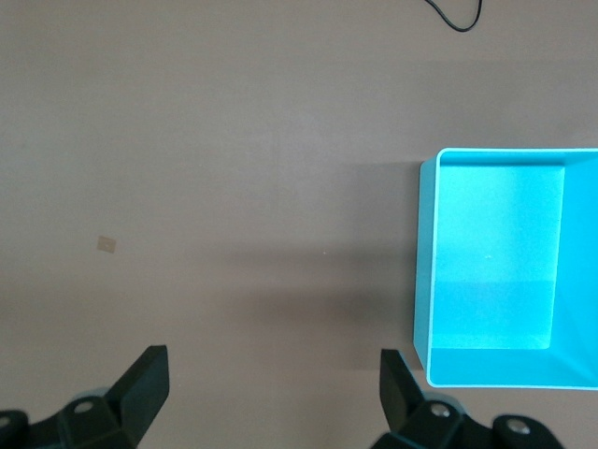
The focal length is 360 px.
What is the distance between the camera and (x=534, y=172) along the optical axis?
1.786ft

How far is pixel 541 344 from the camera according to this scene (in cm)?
56.9

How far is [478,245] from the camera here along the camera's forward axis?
0.559 m

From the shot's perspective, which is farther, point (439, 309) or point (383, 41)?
point (439, 309)

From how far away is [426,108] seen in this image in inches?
21.35

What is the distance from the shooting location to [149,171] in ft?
1.850

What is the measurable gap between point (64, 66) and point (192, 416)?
595 mm

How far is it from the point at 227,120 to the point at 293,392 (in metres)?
0.448

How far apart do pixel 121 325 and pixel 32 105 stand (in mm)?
374

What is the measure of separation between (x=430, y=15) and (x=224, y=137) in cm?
35.5

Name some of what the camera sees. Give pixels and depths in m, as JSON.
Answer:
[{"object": "bin", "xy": [425, 271], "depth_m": 0.510}]

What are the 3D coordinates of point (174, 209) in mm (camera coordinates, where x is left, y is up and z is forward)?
(200, 27, 569)

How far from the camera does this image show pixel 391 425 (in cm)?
12.7

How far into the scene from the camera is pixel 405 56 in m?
0.536

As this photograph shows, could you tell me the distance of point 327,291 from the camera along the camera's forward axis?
22.59 inches

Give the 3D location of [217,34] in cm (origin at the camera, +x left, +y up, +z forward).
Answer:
(12.7, 28.9, 54.1)

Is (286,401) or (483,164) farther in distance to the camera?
(286,401)
